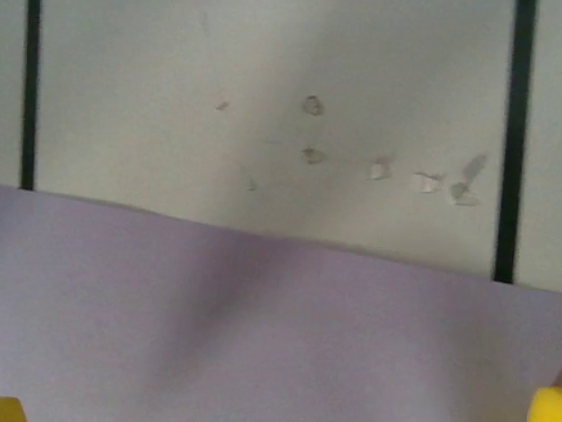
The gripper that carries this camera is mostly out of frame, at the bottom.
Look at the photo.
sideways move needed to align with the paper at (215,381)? left by 12 mm
